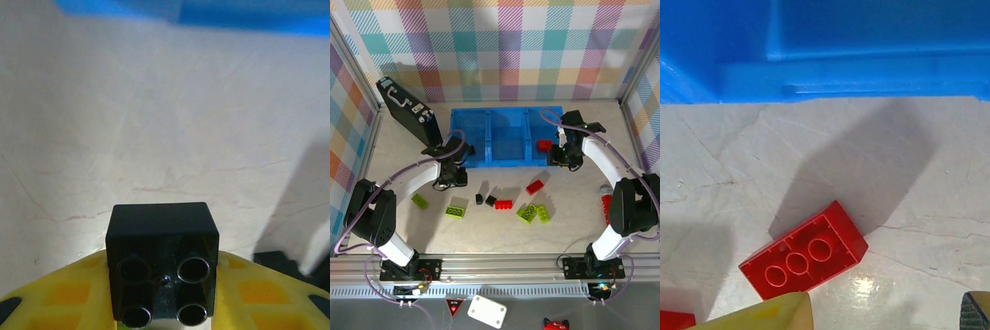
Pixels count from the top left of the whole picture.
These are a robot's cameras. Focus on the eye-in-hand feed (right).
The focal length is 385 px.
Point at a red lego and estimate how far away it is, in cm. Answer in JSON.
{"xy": [804, 250], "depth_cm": 20.1}
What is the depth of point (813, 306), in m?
0.23
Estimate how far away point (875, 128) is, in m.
0.20
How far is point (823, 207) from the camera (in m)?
0.21
